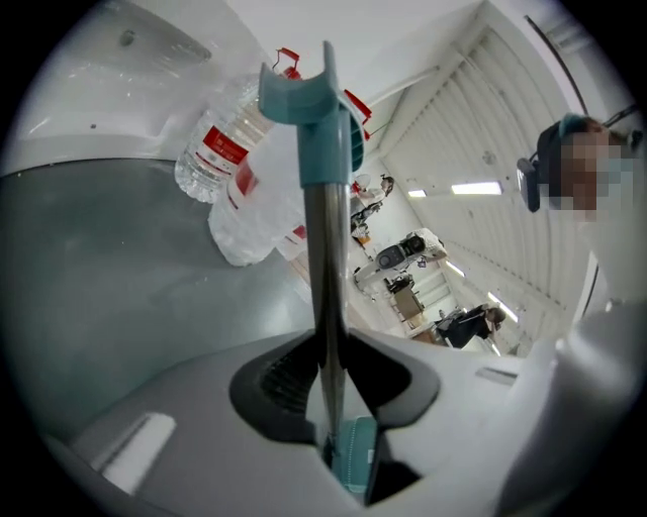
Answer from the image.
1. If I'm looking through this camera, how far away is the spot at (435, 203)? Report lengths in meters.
about 3.79 m
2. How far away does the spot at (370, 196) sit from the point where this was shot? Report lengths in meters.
about 2.46 m
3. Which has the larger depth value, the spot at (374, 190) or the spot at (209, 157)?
the spot at (374, 190)
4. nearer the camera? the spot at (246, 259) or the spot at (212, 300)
the spot at (212, 300)
